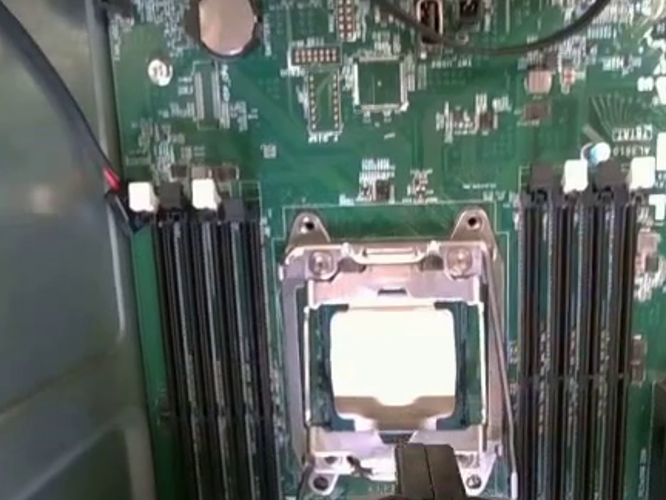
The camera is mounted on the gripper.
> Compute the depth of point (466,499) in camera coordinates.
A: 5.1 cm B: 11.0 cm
B
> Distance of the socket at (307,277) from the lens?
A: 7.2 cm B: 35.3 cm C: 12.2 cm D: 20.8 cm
D
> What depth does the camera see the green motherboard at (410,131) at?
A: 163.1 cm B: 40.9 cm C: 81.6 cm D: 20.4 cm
D
